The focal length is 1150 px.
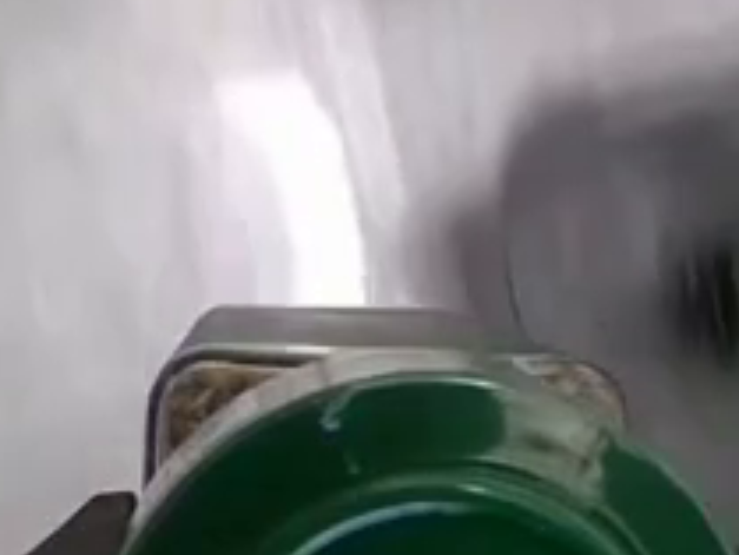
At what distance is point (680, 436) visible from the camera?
0.406 meters

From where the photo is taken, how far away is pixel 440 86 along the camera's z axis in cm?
40.7

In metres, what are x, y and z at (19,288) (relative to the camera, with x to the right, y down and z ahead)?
(-0.116, 0.004, 0.371)

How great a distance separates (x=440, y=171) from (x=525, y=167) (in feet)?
0.099

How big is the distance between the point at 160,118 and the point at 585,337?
6.48 inches

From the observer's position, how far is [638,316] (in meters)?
0.409

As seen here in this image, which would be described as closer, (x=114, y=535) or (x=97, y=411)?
(x=114, y=535)

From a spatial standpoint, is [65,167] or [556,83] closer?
[65,167]

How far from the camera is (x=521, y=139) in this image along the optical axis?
0.410 meters

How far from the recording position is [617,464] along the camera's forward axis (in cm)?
8.0

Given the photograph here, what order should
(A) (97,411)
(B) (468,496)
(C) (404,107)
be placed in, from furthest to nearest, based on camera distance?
1. (C) (404,107)
2. (A) (97,411)
3. (B) (468,496)

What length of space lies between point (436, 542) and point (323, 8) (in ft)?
1.133

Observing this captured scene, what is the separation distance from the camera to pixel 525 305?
0.402 meters

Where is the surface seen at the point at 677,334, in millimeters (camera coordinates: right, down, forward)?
(107, 21, 411)

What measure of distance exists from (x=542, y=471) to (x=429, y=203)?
0.325m

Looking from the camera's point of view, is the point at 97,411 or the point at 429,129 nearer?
the point at 97,411

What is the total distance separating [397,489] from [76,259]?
31.7cm

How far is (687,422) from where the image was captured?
408 mm

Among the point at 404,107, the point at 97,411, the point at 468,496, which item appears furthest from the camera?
the point at 404,107

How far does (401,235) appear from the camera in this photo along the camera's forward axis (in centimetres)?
39.7

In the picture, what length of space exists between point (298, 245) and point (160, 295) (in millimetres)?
50

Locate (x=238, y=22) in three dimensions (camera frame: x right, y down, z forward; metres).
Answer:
(-0.046, -0.087, 0.396)

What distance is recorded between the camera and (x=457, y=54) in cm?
40.9
